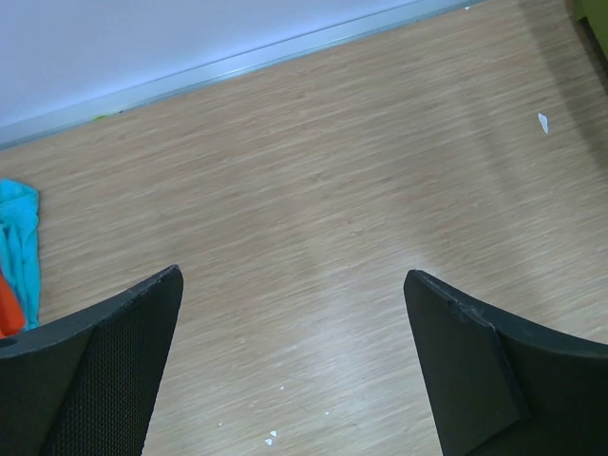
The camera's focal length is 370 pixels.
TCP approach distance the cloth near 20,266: 16.2 centimetres
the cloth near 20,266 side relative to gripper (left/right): left
